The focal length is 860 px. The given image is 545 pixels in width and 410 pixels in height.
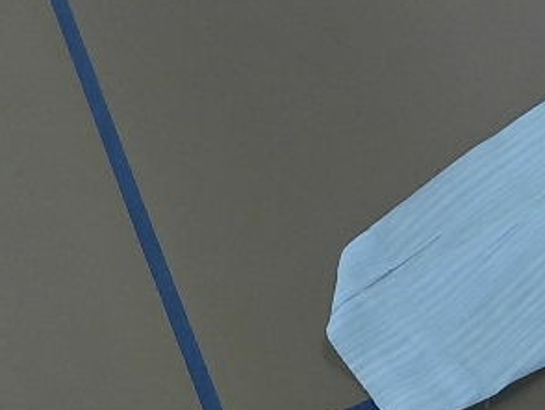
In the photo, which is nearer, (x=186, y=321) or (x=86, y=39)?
(x=186, y=321)

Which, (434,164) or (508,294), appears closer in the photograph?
(508,294)

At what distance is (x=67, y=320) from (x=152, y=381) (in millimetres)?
62

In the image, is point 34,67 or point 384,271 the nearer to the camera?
point 384,271

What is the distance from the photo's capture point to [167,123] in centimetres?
51.8

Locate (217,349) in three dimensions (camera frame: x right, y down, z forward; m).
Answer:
(-0.030, 0.078, 0.467)

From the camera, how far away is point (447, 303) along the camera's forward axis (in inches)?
17.66

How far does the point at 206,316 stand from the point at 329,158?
112 mm

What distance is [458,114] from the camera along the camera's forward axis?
1.592 ft

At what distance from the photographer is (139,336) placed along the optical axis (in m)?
0.48

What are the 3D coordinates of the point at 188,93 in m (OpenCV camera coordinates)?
(-0.048, -0.064, 0.522)

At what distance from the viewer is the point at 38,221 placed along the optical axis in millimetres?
513

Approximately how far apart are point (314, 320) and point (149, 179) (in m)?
0.13

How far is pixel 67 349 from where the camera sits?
48.4cm

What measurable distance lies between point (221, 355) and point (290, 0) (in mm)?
214

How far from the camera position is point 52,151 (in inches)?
20.73

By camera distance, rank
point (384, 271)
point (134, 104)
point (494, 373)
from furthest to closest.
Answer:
point (134, 104) → point (384, 271) → point (494, 373)

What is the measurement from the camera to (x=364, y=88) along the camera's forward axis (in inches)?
19.74

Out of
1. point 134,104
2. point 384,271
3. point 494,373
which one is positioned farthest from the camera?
point 134,104

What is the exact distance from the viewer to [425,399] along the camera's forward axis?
1.414 feet

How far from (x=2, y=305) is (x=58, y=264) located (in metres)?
0.04

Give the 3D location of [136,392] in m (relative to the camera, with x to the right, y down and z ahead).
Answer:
(-0.074, 0.102, 0.468)

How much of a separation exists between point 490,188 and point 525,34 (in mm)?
95
